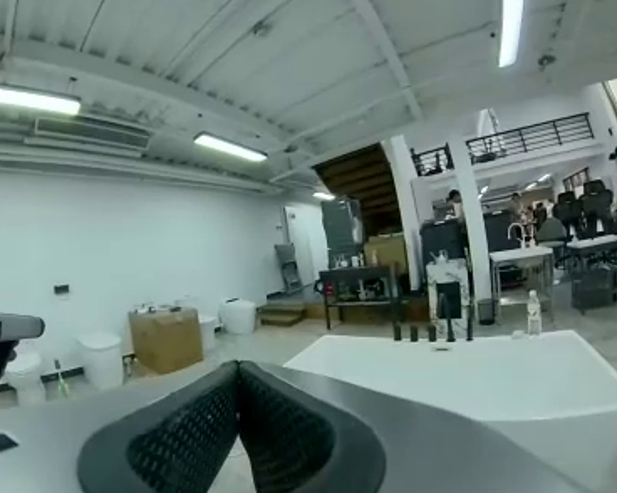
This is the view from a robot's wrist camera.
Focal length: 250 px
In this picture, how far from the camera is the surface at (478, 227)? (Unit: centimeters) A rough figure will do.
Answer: Roughly 302 cm
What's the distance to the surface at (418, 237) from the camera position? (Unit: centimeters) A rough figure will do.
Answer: Roughly 413 cm
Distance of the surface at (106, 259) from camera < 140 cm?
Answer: No
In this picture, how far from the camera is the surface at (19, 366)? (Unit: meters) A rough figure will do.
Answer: Roughly 1.19 m
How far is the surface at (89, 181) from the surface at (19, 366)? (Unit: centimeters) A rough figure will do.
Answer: Roughly 232 cm
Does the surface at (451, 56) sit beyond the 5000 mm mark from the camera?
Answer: No
